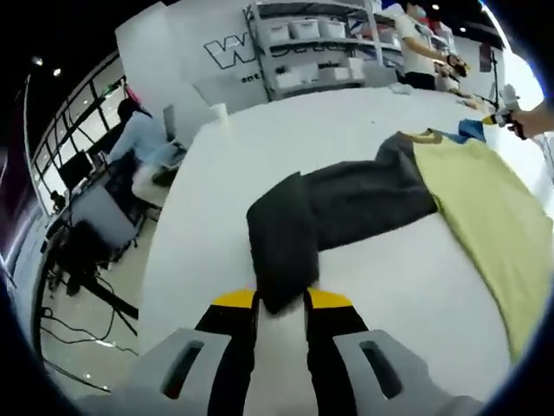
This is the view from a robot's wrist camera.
From where the camera sits, does the collar at (x=424, y=135) lie nearer than the surface at (x=343, y=81)? Reply YES or NO.
YES
In the actual world, the collar at (x=424, y=135) is how far from the surface at (x=384, y=302)?
0.37 m
depth from camera for the surface at (x=189, y=95)
1.80 m
How far does the surface at (x=384, y=302) lie from the point of view of this shot?
0.11 m
What's the distance from my viewpoint to the surface at (x=241, y=61)?
1.78 m
